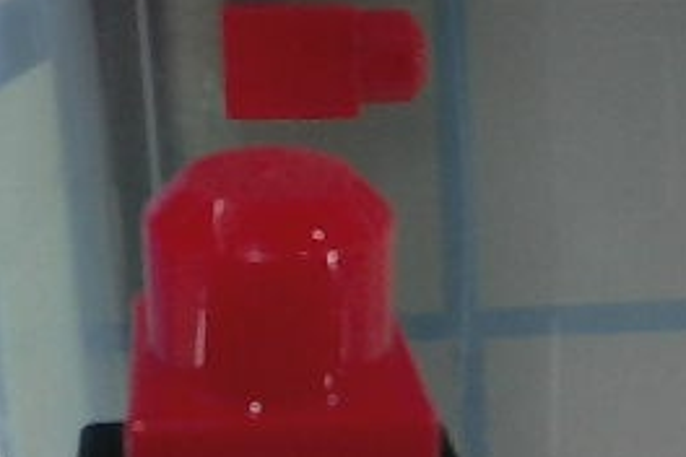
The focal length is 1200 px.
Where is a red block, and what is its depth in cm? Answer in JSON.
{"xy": [284, 427], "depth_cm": 12.5}
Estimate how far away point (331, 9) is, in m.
0.303
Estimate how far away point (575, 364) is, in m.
0.346
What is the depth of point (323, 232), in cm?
13.2
